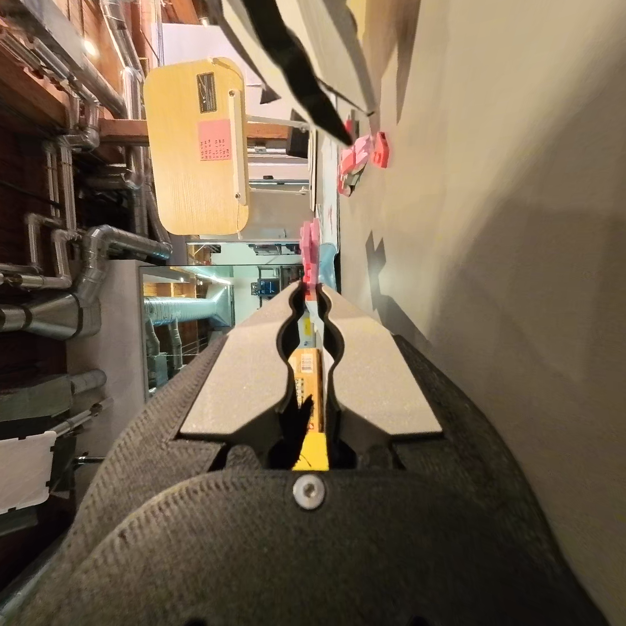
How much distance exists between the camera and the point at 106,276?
2.75 metres

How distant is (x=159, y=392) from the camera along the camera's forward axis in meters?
0.07

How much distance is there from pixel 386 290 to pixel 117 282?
3381 millimetres

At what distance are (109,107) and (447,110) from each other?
4236mm

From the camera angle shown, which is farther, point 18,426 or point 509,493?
point 18,426

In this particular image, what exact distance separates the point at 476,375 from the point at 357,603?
58mm

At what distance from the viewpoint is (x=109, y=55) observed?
3489mm

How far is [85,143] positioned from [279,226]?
2530 mm

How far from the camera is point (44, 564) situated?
2062 mm

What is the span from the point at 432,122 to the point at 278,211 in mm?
4631

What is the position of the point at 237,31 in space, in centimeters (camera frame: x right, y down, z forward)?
(-4.2, -15.7, 14.7)

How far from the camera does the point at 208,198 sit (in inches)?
23.52

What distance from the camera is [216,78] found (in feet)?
1.76

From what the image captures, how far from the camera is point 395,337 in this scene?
0.312 feet

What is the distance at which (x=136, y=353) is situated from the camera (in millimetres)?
2847

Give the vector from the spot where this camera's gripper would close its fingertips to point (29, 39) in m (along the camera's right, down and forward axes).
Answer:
(-2.062, -1.973, 1.758)

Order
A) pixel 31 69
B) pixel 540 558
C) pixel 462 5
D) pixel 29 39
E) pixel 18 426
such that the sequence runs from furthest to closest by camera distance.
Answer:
pixel 31 69 > pixel 29 39 > pixel 18 426 > pixel 462 5 > pixel 540 558

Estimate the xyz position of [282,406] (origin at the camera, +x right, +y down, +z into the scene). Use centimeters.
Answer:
(-0.8, 2.5, 7.1)

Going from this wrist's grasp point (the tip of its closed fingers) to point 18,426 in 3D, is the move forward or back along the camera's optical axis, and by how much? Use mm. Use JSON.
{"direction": "forward", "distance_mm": 608}

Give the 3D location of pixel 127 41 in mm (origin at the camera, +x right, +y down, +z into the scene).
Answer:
(-2221, -3243, 3142)

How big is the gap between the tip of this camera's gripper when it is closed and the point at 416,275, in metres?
0.06

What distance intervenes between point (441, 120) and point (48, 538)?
4303 mm

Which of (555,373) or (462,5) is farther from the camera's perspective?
(462,5)

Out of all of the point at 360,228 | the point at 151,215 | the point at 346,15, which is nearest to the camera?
the point at 346,15

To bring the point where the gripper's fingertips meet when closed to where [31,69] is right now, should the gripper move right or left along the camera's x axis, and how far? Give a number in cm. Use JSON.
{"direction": "left", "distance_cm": 234.3}

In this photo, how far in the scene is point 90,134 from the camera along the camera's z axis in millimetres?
2441

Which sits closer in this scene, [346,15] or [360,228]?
[346,15]
